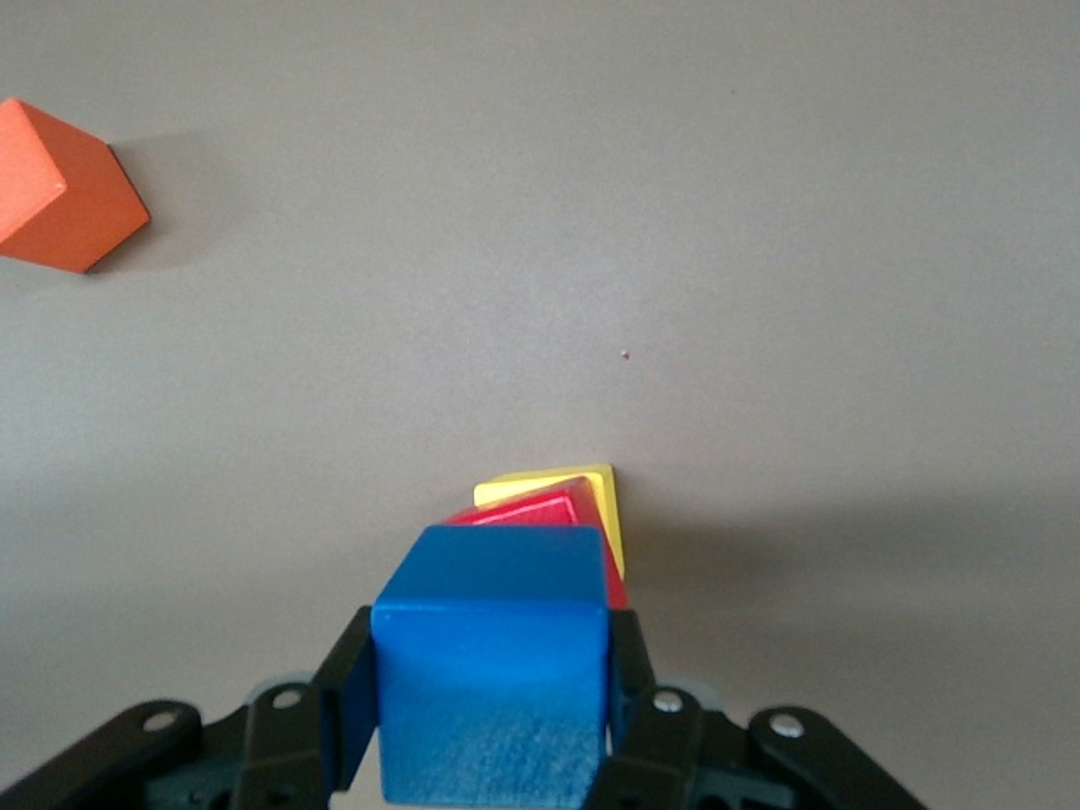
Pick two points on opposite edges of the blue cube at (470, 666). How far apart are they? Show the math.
Actual size ≈ 4.6 cm
Opposite edges: (376, 665), (607, 668)
Size in pixels = sqrt((607 - 376)^2 + (668 - 665)^2) = 231 px
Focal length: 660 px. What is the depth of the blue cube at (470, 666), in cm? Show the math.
Depth = focal length * actual size / size in pixels = 660 * 4.6 / 231 = 13.1 cm
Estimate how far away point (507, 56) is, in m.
0.295
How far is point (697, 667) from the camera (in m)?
0.280
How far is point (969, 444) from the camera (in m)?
0.262
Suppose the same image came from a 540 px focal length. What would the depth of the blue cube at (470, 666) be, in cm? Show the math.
Depth = focal length * actual size / size in pixels = 540 * 4.6 / 231 = 10.8 cm
